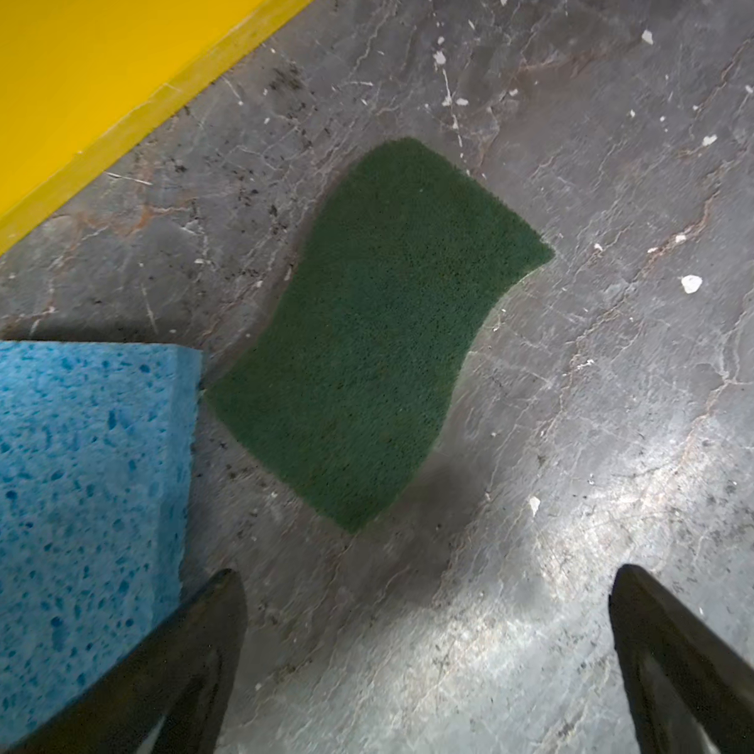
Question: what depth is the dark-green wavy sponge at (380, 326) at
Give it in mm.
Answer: The camera is 137 millimetres from the dark-green wavy sponge at (380, 326).

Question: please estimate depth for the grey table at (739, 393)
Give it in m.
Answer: About 0.155 metres.

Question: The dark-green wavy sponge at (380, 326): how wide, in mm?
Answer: 63 millimetres, roughly.

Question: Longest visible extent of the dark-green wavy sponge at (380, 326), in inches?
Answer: 4.4 inches, roughly.

